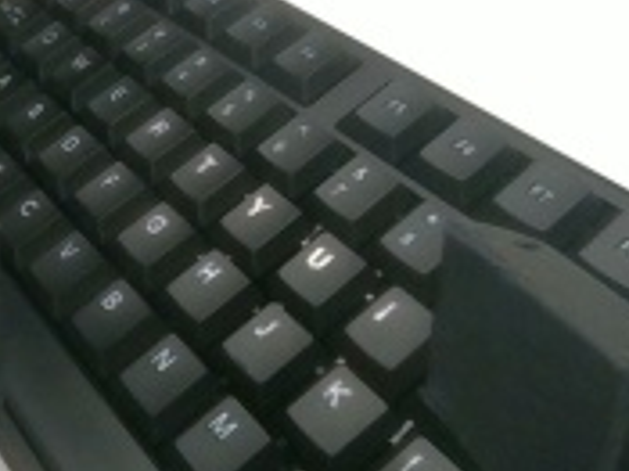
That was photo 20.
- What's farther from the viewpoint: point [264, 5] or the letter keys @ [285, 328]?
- Point [264, 5] is the more distant one.
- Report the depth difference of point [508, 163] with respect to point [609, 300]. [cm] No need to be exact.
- Point [508, 163] is 9 cm farther back.
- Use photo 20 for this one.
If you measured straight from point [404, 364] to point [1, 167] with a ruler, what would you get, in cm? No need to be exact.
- My estimate is 11 cm.
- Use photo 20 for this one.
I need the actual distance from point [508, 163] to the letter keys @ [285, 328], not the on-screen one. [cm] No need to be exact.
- The distance is about 6 cm.
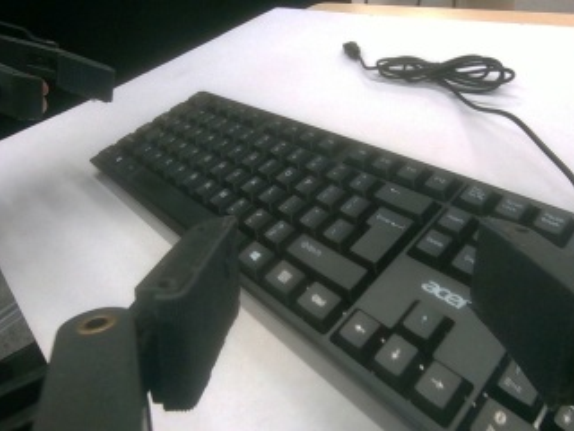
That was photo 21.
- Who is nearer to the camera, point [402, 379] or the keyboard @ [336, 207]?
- Point [402, 379] is closest.
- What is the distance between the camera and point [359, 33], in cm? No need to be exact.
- About 48 cm.
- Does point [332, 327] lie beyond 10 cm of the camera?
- Yes
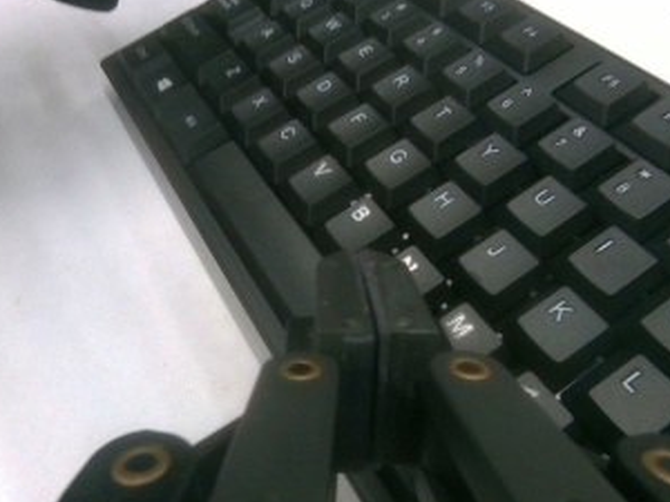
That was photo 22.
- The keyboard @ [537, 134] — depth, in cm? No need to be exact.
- Roughly 13 cm from the viewpoint.
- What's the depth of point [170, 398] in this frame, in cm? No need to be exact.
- 13 cm or so.
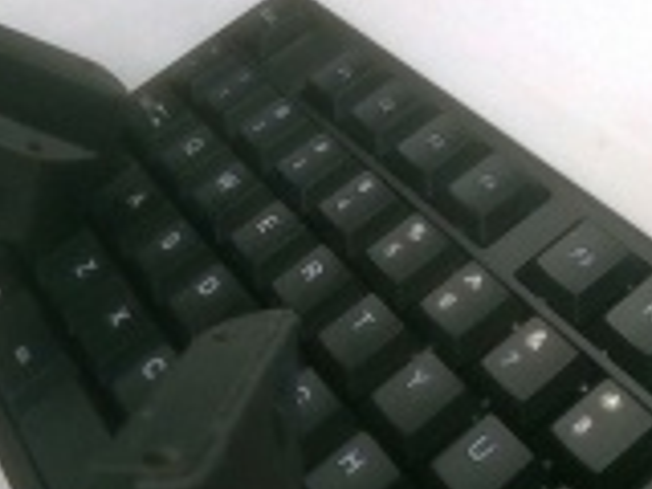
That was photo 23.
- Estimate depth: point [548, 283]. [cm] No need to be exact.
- I'd estimate 17 cm.
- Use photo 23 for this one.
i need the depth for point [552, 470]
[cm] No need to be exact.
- The depth is 15 cm.
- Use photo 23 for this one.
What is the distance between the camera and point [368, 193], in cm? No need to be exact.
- Roughly 20 cm.
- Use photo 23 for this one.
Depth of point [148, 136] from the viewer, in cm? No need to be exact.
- The camera is 24 cm from point [148, 136].
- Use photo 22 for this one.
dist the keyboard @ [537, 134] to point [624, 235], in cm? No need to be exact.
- Around 4 cm, point to point.
